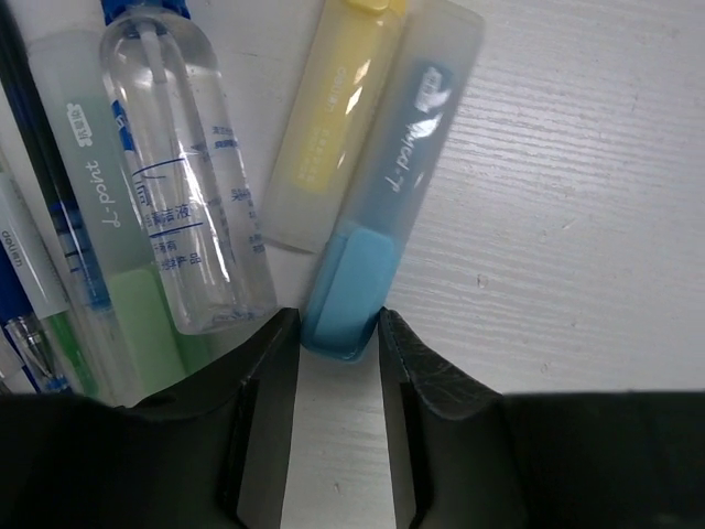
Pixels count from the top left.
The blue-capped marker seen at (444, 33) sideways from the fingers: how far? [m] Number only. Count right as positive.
+0.035
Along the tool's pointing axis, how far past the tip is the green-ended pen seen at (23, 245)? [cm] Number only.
1.2
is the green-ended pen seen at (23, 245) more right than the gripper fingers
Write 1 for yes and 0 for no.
0
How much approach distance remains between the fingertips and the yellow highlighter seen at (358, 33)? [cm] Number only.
5.4
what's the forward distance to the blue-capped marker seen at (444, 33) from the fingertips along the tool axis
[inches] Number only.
2.7
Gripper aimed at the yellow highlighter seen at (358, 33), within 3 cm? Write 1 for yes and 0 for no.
0
